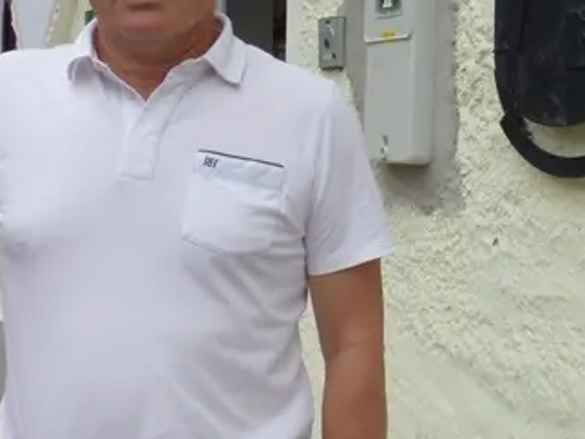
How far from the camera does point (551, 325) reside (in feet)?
8.24

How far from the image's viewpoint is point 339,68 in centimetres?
328

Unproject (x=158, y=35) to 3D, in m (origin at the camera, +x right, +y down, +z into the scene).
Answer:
(-0.17, -0.23, 1.70)

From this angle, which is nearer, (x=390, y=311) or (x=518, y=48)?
(x=518, y=48)

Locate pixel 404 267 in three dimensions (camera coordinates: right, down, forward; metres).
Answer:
(0.26, 0.11, 3.04)

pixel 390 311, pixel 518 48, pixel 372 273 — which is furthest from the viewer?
pixel 390 311

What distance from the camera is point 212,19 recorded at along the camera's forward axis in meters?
1.77

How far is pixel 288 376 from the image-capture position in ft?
5.81

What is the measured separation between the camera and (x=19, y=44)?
6.05m

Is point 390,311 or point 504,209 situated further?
point 390,311

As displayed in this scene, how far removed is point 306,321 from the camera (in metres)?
3.41

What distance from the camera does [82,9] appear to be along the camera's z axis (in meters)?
5.43

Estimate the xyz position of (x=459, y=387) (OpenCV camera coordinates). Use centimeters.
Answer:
(36, 36, 282)

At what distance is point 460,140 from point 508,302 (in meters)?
0.38

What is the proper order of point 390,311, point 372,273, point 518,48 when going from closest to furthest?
point 372,273 < point 518,48 < point 390,311

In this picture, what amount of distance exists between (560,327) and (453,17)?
73 centimetres

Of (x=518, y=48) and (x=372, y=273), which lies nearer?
(x=372, y=273)

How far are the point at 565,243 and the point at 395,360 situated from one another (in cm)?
73

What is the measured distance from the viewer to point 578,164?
238 cm

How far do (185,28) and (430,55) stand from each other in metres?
1.20

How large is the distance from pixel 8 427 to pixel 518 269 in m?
1.15

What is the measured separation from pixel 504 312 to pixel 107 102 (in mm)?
1193

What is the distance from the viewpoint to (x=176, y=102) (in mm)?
1720
